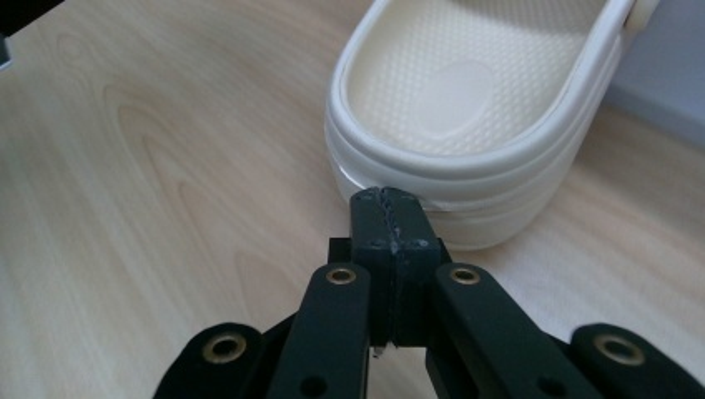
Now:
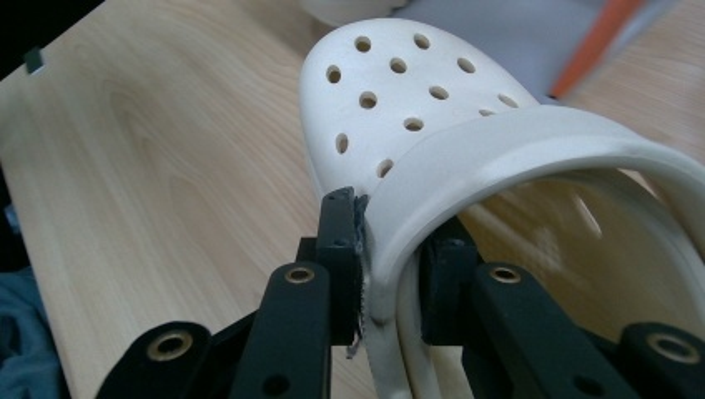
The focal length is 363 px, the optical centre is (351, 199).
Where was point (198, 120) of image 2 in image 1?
[270, 155]
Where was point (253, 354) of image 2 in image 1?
on the gripper
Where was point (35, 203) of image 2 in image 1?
out of view
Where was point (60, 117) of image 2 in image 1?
[37, 138]
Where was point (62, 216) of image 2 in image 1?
[42, 310]
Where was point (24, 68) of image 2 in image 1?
out of view
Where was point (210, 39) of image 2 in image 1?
[269, 32]
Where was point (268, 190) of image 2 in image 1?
hidden
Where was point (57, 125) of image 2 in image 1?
[32, 151]
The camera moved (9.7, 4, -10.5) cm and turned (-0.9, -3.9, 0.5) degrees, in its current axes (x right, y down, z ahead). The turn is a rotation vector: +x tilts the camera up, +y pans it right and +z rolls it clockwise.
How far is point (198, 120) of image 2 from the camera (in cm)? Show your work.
Match in image 1: (270, 155)
Lens distortion: small
Corrected for the turn = (270, 155) rotated by (0.9, 3.9, -0.5) degrees = (295, 150)
Shift in x = 295 - 198 = 97 px
Pixels from centre = 295 - 351 = -56 px
Depth = (focal length * move right - pixels from centre * move ahead) / shift = (363 * 9.7 - (-56) * (-10.5)) / 97 = (3521.1 - 588) / 97 = 2933.1 / 97 = 30.2 cm
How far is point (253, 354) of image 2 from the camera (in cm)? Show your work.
Match in image 1: it moves with the camera, so can't triangulate
Depth: about 5.1 cm
